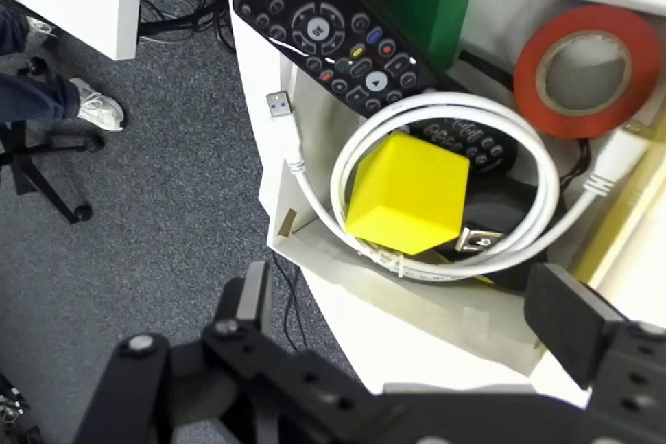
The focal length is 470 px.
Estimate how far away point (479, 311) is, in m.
0.29
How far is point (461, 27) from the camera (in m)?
0.28
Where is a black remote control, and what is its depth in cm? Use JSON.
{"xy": [309, 12], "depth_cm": 20.9}
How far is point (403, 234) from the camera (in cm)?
26.2
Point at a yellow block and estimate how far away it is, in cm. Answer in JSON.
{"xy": [404, 216], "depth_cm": 24.6}
